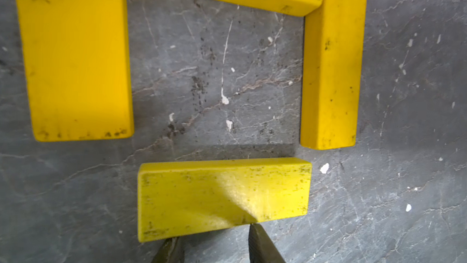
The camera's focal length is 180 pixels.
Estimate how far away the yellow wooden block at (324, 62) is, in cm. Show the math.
True size ≈ 3.1 cm
Opposite edges: (303, 61), (361, 66)
Size in pixels = √((361 − 303)² + (66 − 61)²) = 58 px
Distance from the camera = focal length × true size ÷ size in pixels = 180 × 3.1 ÷ 58 = 9.6 cm
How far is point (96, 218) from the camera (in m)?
0.082
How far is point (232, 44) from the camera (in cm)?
9.2
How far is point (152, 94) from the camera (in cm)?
8.3
